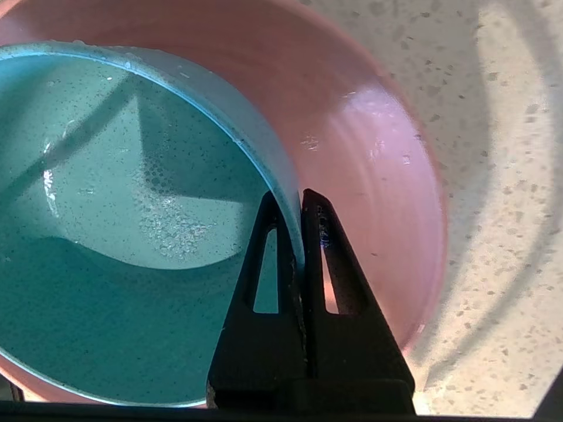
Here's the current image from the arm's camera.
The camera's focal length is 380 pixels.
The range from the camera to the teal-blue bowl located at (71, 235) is 18 centimeters.
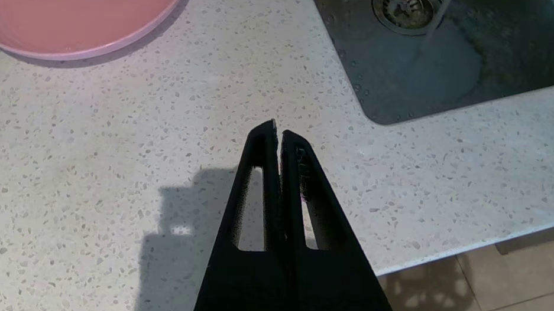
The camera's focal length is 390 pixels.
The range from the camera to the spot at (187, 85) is 29 centimeters.
